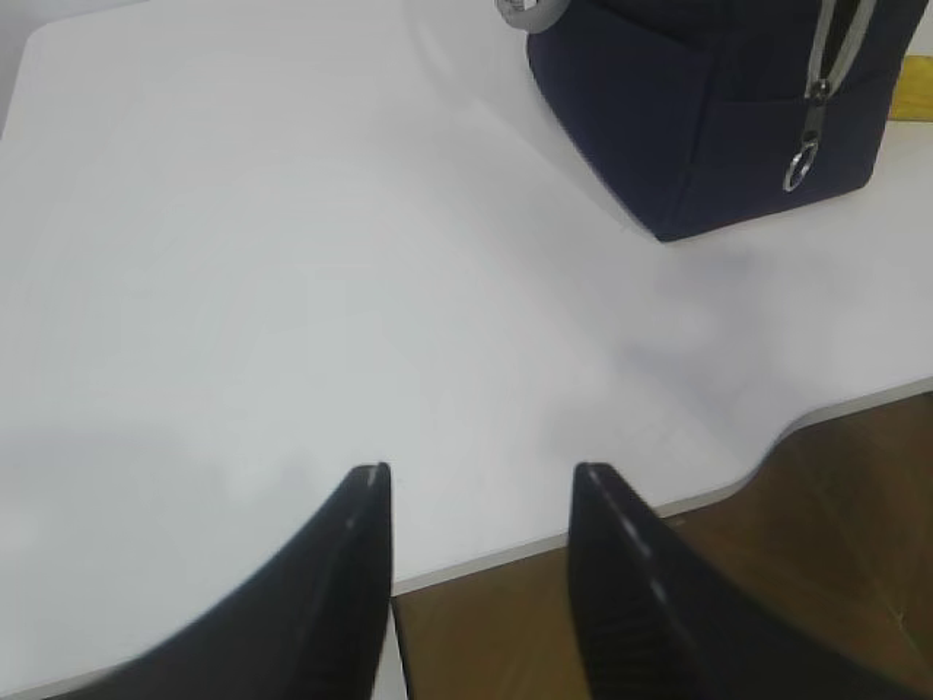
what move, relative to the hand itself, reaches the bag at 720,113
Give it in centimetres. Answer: 12.6 centimetres to the right, 4.2 centimetres up, 28.3 centimetres forward.
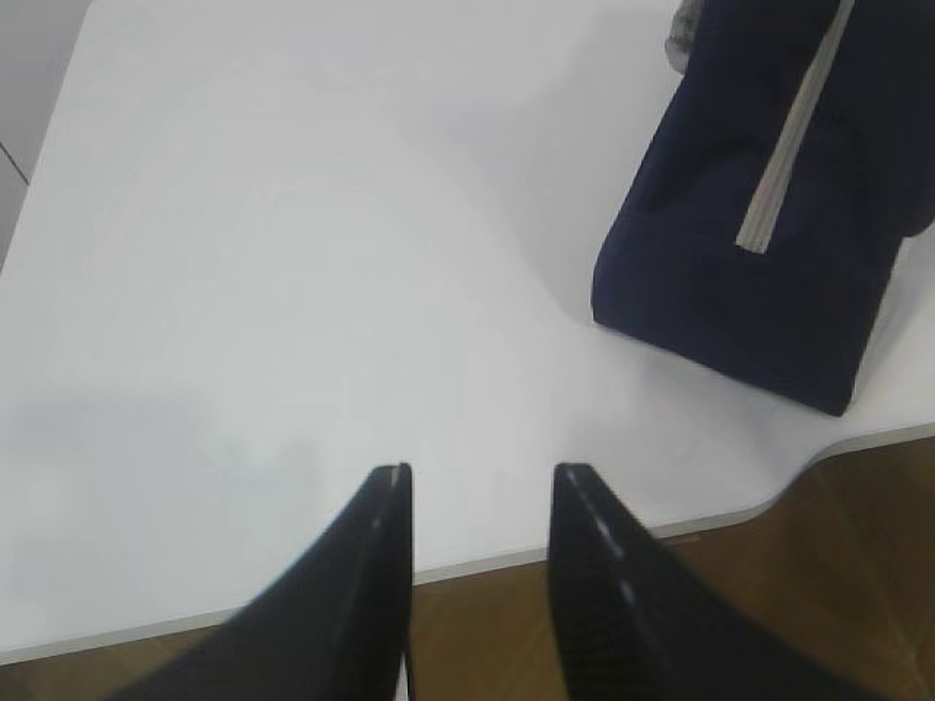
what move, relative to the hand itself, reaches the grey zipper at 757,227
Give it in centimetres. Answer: 11.9 centimetres to the right, 0.3 centimetres up, 19.9 centimetres forward.
